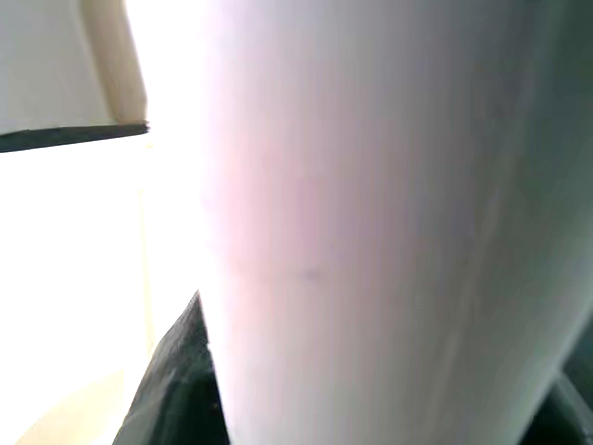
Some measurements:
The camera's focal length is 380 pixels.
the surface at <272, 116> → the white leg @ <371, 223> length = 2 cm
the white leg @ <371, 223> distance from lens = 5 cm
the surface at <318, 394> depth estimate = 6 cm
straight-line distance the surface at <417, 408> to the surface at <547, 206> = 4 cm
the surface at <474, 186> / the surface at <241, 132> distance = 4 cm
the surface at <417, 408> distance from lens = 6 cm
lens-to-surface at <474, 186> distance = 5 cm
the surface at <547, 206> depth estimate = 5 cm
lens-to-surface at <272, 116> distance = 5 cm
